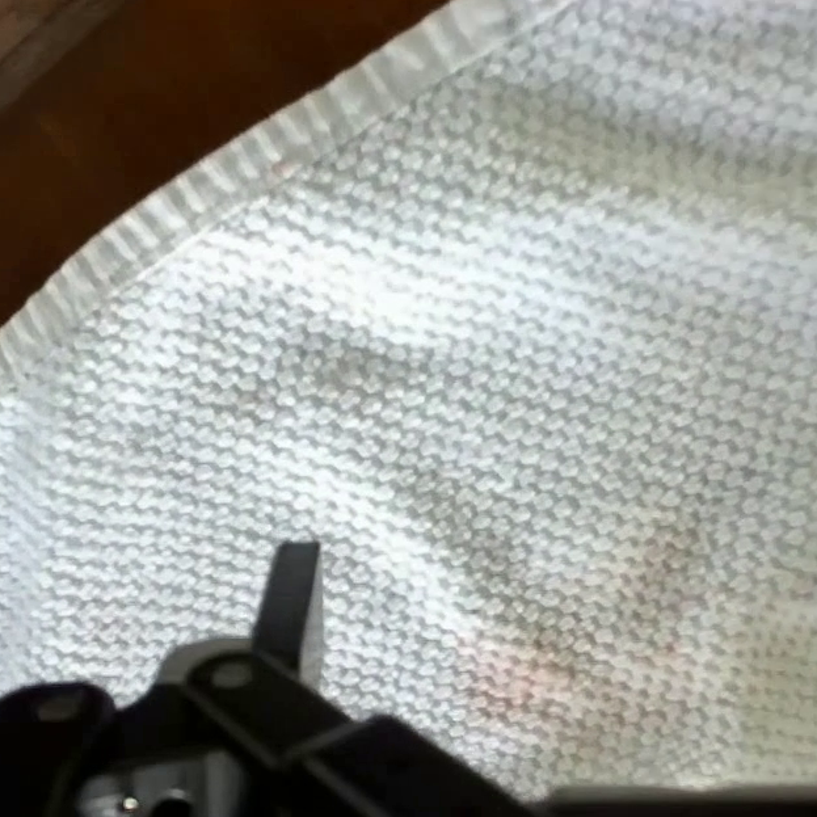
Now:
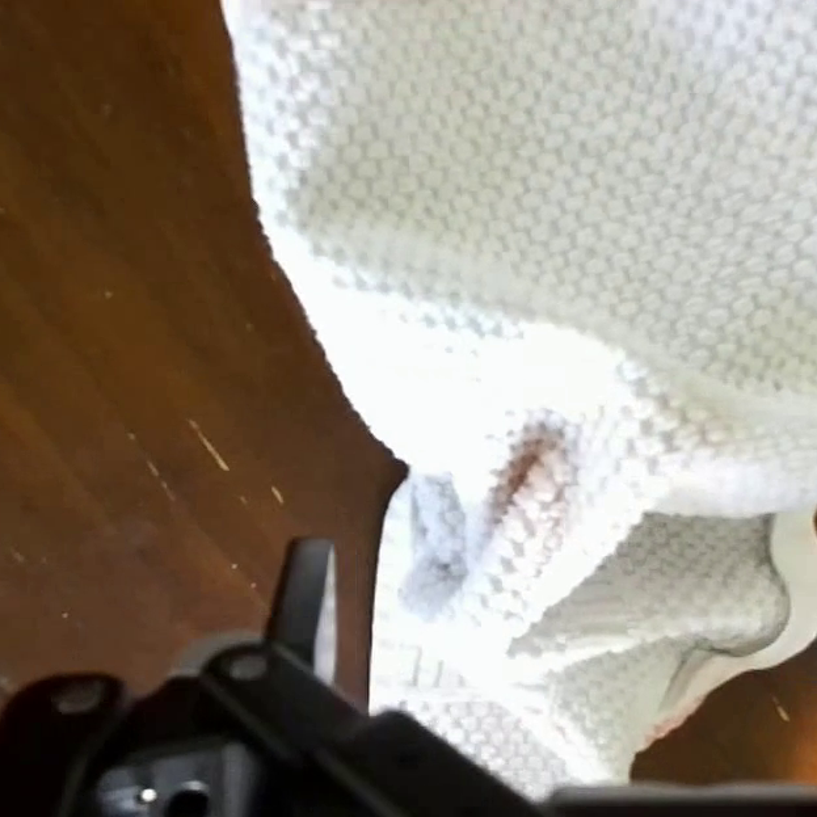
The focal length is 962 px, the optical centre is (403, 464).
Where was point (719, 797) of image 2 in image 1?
on the gripper
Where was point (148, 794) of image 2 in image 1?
on the gripper
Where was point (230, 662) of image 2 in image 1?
on the gripper
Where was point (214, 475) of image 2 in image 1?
out of view
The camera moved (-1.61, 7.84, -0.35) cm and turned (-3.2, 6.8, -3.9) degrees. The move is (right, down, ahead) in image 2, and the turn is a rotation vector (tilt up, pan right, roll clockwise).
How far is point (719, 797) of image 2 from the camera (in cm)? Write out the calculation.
Same point in image 1: it moves with the camera, so can't triangulate
Depth by eye ≈ 9.7 cm
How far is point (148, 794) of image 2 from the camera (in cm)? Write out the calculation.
Same point in image 1: it moves with the camera, so can't triangulate
Depth by eye ≈ 11.0 cm
